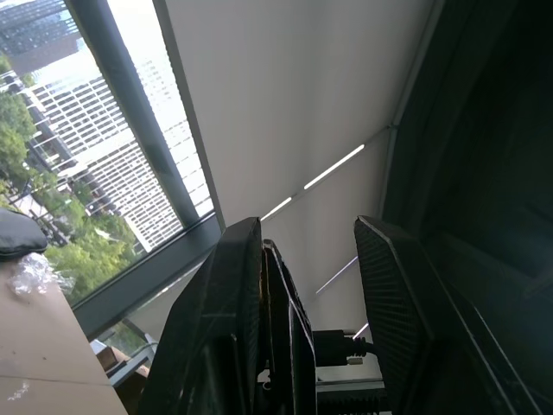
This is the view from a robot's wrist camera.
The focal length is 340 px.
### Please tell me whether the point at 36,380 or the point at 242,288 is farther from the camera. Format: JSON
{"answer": "point at 36,380"}

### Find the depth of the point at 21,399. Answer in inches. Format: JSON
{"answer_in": 18.3}

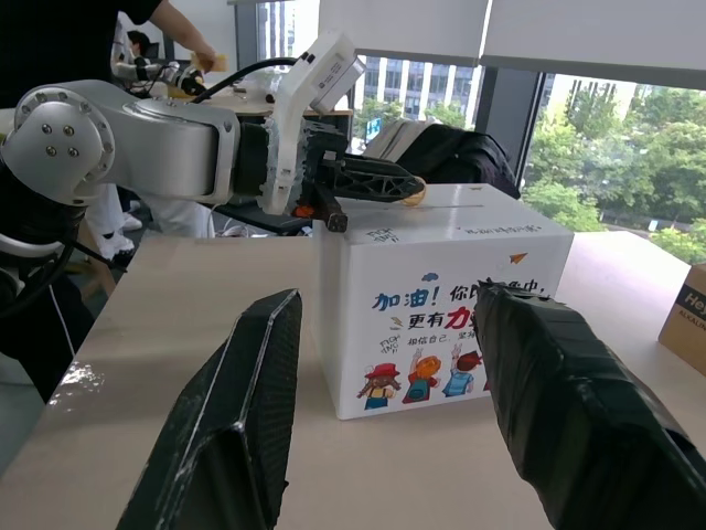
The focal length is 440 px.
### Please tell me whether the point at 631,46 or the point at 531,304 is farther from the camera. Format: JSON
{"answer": "point at 631,46"}

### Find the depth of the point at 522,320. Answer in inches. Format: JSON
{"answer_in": 3.1}

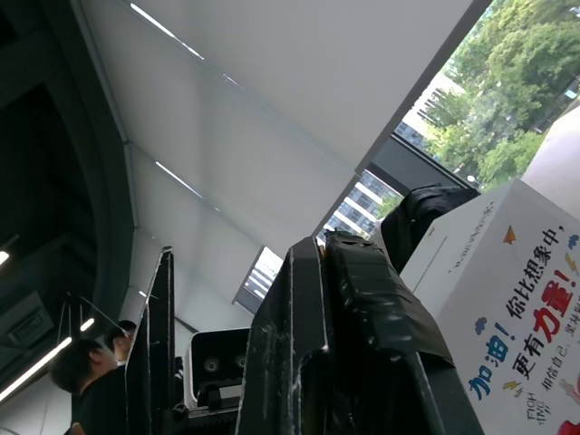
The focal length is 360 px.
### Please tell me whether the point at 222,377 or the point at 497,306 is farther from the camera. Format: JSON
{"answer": "point at 497,306"}

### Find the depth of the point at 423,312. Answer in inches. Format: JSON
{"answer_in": 2.6}

